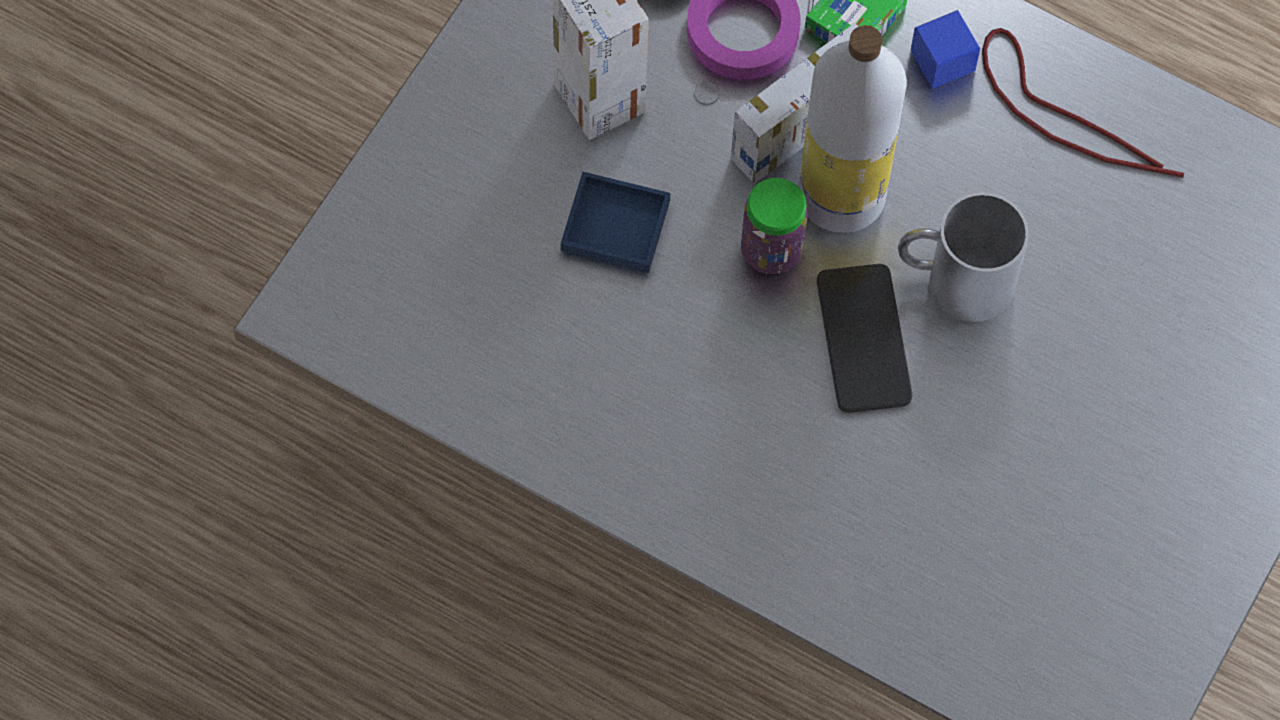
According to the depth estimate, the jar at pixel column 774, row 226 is 10.8 ft from the camera.
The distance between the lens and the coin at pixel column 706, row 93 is 11.4 ft.
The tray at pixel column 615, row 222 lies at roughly 11.2 ft from the camera.
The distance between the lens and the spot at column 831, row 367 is 11.0 ft.
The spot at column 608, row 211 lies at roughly 11.2 ft from the camera.
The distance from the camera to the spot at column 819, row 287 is 11.1 ft.
